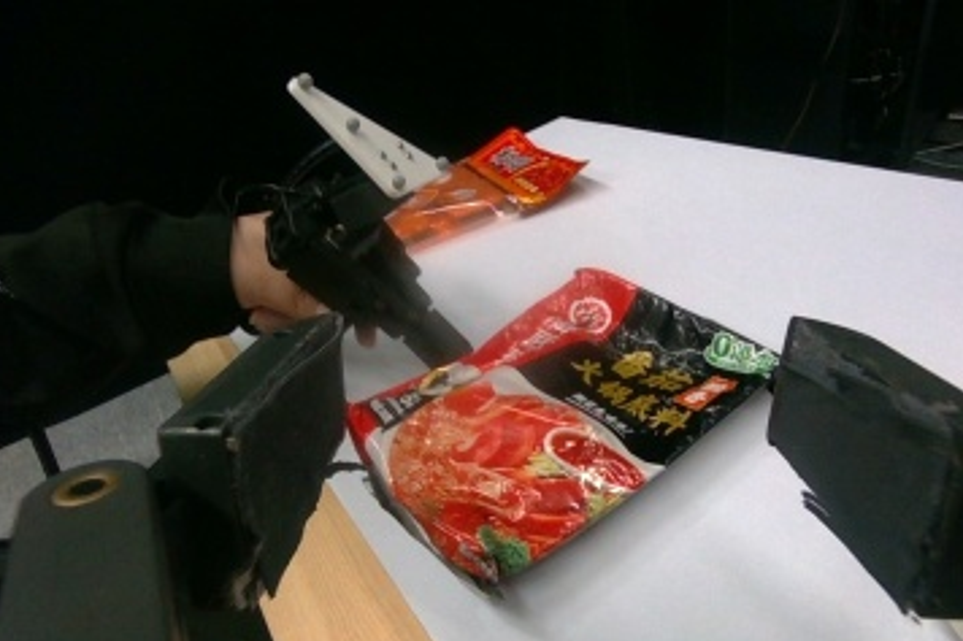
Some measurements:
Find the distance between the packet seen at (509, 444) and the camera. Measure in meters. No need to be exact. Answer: Roughly 0.29 m.
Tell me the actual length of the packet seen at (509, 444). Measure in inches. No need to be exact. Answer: I'd guess 8 in.
